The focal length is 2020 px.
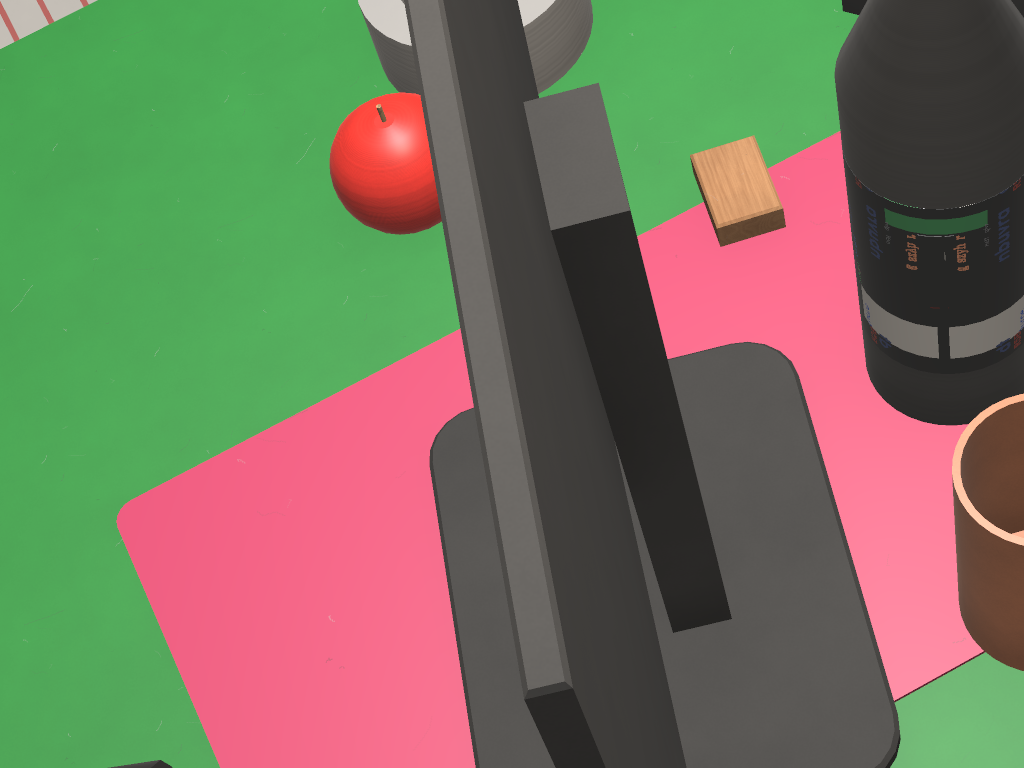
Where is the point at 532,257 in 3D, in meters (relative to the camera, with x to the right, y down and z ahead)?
(0.005, -0.032, 0.509)

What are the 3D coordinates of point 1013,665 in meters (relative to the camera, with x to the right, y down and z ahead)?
(0.200, 0.112, 0.806)

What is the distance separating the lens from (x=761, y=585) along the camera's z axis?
84.1 centimetres

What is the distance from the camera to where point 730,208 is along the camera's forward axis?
947 millimetres

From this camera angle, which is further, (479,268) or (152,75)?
(152,75)

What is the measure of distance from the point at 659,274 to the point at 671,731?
36.1 centimetres

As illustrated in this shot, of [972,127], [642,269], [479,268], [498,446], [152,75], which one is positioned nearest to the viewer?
[498,446]

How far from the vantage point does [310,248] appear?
3.318ft

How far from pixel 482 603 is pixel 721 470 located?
0.118 meters

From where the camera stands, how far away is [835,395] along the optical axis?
897mm

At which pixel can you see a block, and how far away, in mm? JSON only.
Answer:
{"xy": [737, 191], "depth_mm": 952}

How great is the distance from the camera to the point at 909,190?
751mm

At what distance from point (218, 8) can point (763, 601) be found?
0.494 m

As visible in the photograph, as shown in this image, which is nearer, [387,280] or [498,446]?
[498,446]

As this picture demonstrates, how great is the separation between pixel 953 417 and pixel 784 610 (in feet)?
0.386

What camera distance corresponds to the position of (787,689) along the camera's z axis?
0.812 m

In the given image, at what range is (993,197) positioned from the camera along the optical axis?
2.474 feet

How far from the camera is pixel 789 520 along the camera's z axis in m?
0.855
